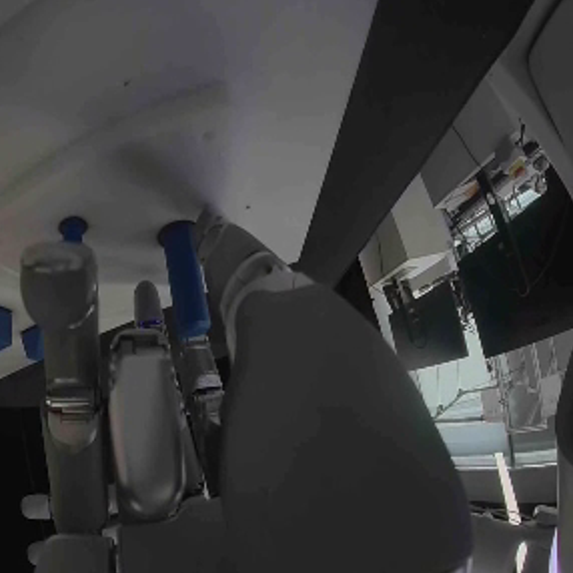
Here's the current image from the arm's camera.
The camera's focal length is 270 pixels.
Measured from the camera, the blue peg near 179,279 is 11.3 cm away.
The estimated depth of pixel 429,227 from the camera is 148.9 cm.
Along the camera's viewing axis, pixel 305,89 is 9.6 cm out.
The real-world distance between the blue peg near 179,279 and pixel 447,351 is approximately 165.0 cm.
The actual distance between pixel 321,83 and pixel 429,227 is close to 163.8 cm.
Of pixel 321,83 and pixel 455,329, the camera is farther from pixel 455,329.
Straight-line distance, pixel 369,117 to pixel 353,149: 2.0 cm.
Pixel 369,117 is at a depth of 12.4 cm.
